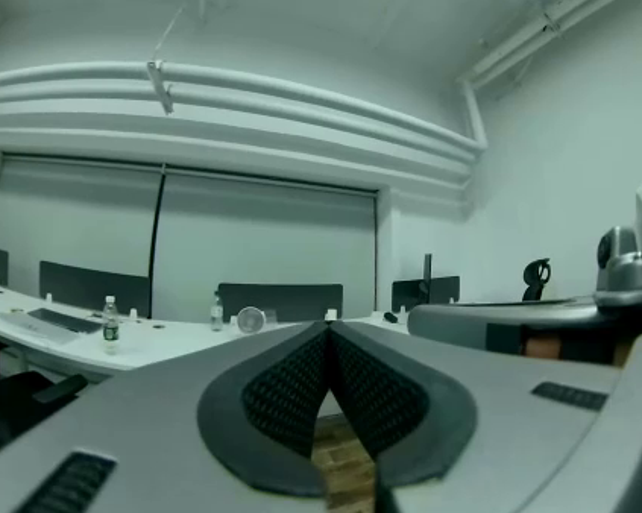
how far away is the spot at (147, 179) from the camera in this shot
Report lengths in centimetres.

Around 138.5 cm.

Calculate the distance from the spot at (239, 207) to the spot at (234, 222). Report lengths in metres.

Around 0.119 m.

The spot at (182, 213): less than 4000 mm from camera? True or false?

True.

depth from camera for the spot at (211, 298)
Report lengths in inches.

Around 61.2 in.

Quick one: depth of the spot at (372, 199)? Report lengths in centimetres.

Around 198.7 cm.

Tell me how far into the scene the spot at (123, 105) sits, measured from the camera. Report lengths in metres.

Around 1.026 m.

